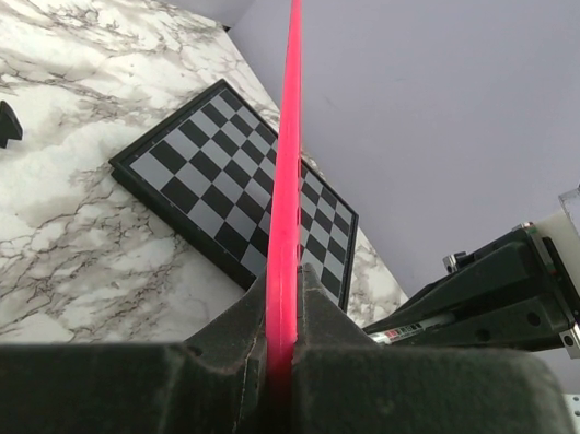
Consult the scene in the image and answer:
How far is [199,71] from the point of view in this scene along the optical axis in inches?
26.31

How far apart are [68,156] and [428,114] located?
0.563 meters

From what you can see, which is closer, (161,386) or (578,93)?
(161,386)

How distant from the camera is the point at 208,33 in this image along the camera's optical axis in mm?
777

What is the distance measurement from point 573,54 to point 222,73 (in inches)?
21.39

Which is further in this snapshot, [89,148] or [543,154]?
[543,154]

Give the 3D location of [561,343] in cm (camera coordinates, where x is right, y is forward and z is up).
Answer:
(15.8, 23.9, -7.4)

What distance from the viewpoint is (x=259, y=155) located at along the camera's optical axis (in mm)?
608

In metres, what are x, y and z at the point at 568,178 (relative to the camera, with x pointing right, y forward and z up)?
(0.430, 0.638, 0.059)

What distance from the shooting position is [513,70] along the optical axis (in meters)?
0.652

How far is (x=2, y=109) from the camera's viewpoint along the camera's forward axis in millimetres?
332

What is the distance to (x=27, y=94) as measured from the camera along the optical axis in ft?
1.321

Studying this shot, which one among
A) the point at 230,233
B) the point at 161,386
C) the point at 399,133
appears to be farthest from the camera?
the point at 399,133

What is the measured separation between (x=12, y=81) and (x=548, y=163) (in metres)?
0.704

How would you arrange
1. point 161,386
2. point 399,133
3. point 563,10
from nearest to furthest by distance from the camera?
point 161,386, point 563,10, point 399,133

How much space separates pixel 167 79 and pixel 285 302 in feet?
1.846

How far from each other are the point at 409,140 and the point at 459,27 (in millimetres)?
195

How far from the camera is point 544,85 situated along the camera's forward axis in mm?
635

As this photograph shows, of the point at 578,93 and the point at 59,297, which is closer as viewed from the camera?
the point at 59,297

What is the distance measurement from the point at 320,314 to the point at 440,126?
2.275 feet

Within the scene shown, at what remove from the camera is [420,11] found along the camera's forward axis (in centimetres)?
70.5

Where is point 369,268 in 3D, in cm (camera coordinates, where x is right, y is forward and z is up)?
(13.1, 70.3, -8.5)

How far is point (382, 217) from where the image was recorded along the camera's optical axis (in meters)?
0.795
